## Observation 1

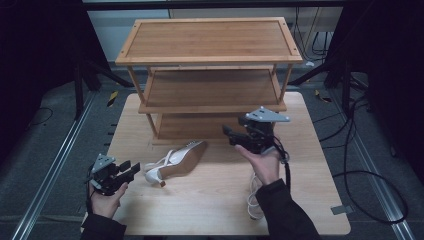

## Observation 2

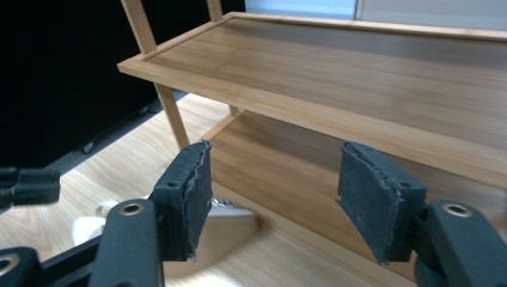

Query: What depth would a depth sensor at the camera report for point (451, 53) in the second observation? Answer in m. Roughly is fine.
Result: 0.29
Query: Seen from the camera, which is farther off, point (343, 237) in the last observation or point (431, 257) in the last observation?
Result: point (343, 237) in the last observation
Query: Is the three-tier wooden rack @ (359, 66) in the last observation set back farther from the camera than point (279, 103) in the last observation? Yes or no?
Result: yes
